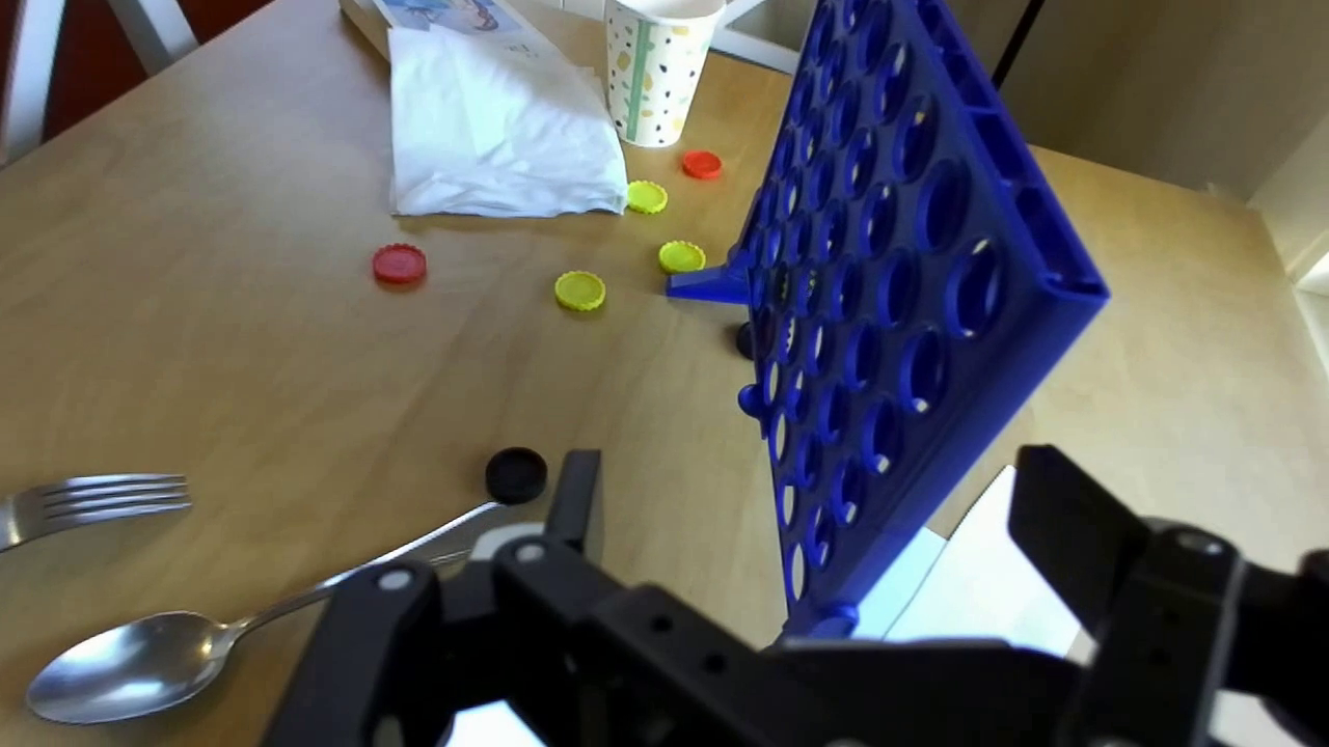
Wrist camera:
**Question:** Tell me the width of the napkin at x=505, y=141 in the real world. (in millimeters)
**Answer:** 164

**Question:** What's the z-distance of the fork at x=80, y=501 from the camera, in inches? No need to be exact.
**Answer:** 13

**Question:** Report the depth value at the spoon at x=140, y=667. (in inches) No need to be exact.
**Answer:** 11

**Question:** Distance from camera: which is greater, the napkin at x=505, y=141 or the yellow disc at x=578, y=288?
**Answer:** napkin

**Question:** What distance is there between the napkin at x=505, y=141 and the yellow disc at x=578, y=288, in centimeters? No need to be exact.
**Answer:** 16

